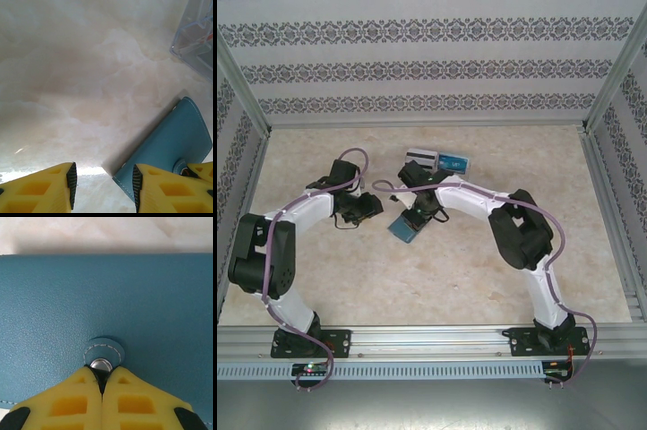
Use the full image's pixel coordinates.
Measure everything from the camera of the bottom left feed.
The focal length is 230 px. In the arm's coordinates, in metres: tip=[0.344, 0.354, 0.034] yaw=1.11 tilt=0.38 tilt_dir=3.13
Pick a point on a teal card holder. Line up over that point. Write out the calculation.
Teal card holder: at (107, 305)
Where the gripper would land: (110, 361)
Error right in the image ≈ 0.001 m
Error up in the image ≈ 0.032 m
Image right, in the arm's axes = (cos(yaw), sin(yaw)) = (cos(1.11), sin(1.11)) = (0.445, 0.896)
Image up, in the arm's axes = (-sin(yaw), cos(yaw)) = (-0.896, 0.445)
Move = error right · image right + error up · image up = 0.001 · (0.445, 0.896) + 0.032 · (-0.896, 0.445) = (-0.028, 0.015) m
New position = tip + move = (0.344, 0.354) + (-0.028, 0.015) = (0.316, 0.369) m
Length of the move = √((-0.028)² + 0.015²) = 0.032 m
Lined up to begin with (within 0.02 m)? 0.032 ≥ 0.02, so no
